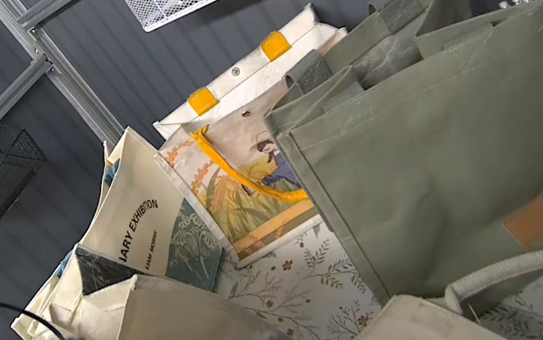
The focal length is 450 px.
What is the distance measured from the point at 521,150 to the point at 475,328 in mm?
187

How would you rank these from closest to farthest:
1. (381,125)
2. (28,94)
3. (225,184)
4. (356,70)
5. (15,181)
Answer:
(381,125) < (356,70) < (225,184) < (15,181) < (28,94)

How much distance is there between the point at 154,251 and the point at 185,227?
9.0 centimetres

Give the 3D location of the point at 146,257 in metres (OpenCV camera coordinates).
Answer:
(-0.187, 0.120, 0.659)

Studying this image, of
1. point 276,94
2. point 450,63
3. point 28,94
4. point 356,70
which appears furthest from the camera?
point 28,94

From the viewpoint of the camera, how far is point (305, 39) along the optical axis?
0.716 meters

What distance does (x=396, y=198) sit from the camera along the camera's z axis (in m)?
0.522

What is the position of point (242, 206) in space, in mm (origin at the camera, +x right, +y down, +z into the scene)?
(-52, 51, 721)

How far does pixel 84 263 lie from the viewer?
1.591 feet

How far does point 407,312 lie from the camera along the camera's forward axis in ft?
1.406

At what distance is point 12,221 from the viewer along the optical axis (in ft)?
2.967

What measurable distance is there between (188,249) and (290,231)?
0.168 metres

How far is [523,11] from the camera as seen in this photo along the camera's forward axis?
412mm

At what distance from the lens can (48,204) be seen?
984 millimetres

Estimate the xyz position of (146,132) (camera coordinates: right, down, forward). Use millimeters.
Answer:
(-318, -87, 1098)

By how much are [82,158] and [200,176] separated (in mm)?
546

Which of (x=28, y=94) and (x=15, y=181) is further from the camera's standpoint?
(x=28, y=94)

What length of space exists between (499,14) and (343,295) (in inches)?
14.76

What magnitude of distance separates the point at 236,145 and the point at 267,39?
7.11 inches

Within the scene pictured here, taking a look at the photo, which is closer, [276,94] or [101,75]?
[276,94]

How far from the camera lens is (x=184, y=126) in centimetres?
72.0

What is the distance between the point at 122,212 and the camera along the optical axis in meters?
0.632

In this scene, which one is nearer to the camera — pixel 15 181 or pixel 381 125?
pixel 381 125
